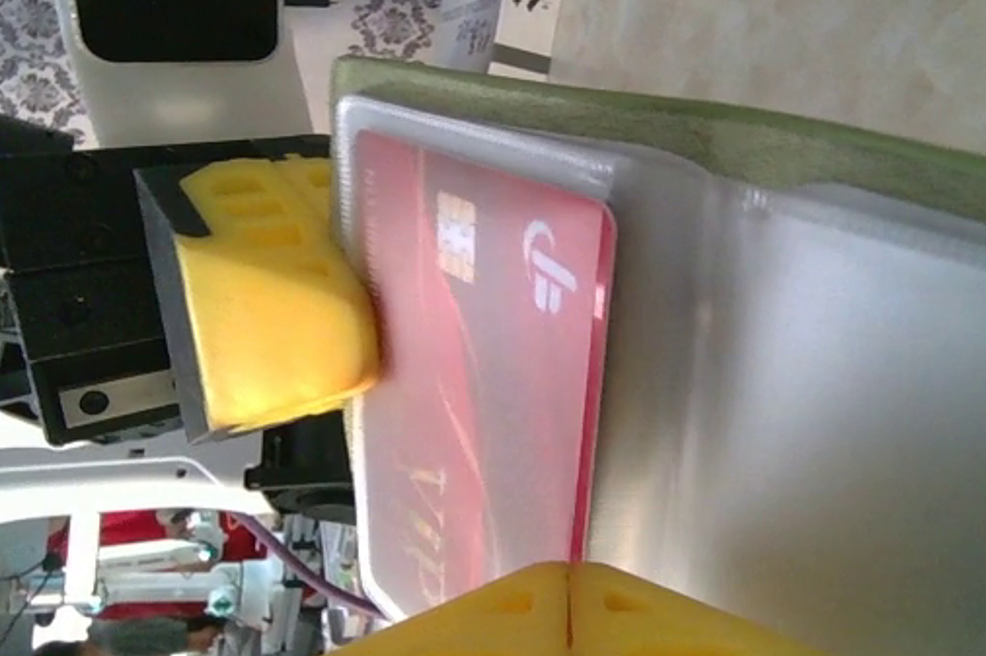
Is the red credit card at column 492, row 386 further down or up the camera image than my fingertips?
Up
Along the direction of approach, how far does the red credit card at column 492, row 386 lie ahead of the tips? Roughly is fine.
Approximately 0.03 metres
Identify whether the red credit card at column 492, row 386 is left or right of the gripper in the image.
Left
